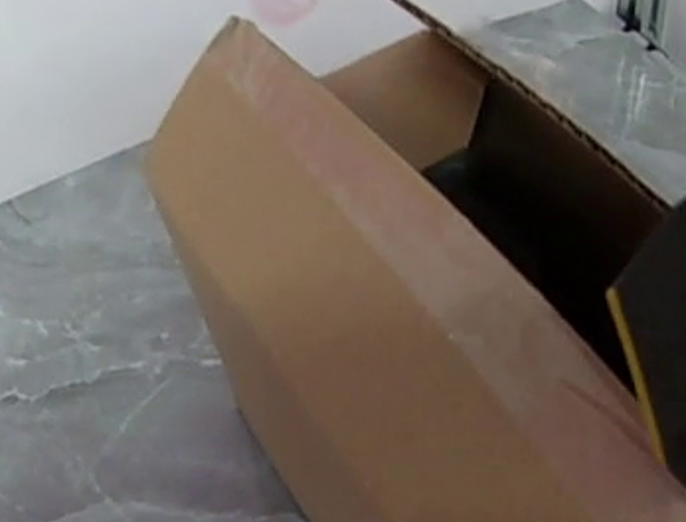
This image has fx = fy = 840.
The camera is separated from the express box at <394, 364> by 0.205 m.
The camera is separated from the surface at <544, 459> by 0.174 m.
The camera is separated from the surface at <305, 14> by 0.553 m.
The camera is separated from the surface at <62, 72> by 0.497 m.
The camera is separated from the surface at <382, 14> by 0.581 m.
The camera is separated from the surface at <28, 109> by 0.502 m.
